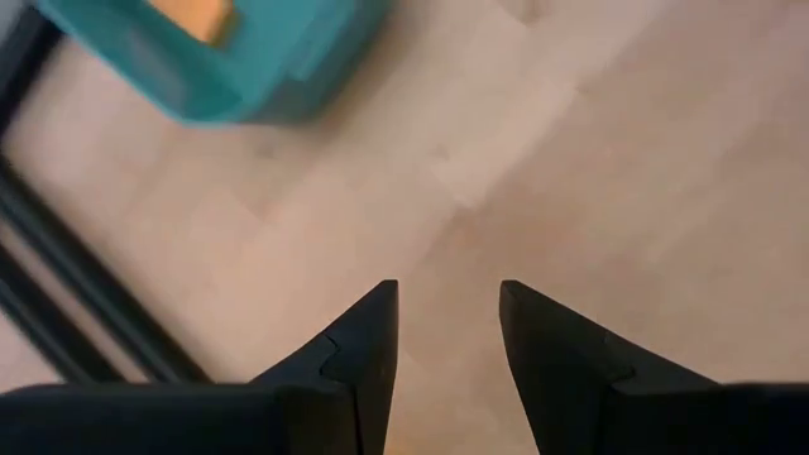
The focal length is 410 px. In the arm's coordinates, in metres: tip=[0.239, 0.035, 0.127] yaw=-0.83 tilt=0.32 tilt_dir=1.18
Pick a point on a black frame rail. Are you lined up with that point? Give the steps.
Black frame rail: pixel (76, 278)
Where the gripper would land: (458, 250)
Offset right in the picture: about -0.268 m
Offset up in the picture: about -0.025 m
Picture right, in the arm's axes = (cos(yaw), sin(yaw)) = (cos(-0.83), sin(-0.83)) = (0.675, -0.738)
Picture up, in the arm's axes = (-sin(yaw), cos(yaw)) = (0.738, 0.675)
Move = offset right * picture right + offset up * picture up = -0.268 * (0.675, -0.738) + (-0.025) * (0.738, 0.675) = (-0.199, 0.181) m
Target = tip + move = (0.239, 0.035) + (-0.199, 0.181) = (0.040, 0.216) m
Length of the move = sqrt((-0.199)^2 + 0.181^2) = 0.269 m
Lined up (within 0.02 m)? 0.269 >= 0.02, so no
